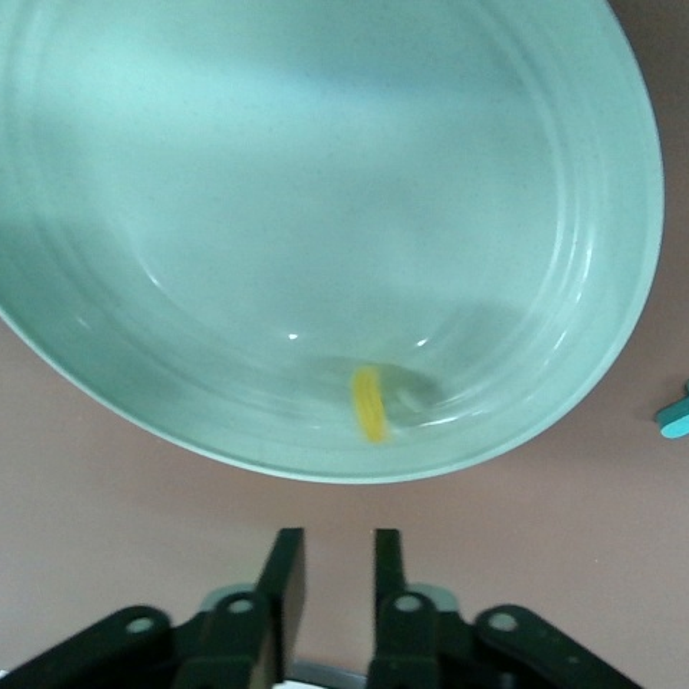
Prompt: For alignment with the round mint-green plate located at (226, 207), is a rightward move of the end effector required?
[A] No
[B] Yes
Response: A

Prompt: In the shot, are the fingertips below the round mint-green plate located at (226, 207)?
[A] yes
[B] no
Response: A

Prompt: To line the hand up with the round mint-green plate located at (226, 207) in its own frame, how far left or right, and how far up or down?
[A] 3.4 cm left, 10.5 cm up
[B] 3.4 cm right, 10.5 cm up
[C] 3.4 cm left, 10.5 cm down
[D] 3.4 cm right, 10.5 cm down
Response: A

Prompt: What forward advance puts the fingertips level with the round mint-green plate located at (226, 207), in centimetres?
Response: 1.3 cm

